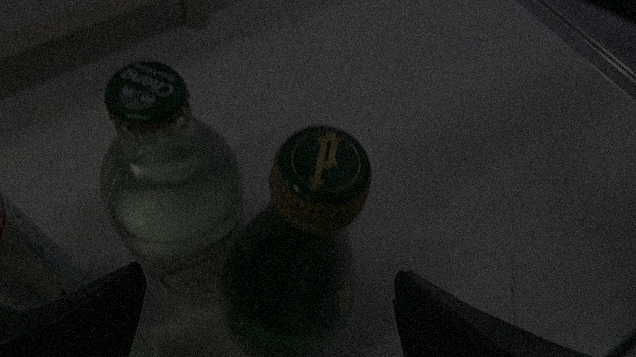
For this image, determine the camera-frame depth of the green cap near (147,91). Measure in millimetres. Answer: 145 mm
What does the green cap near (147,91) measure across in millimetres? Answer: 27 mm
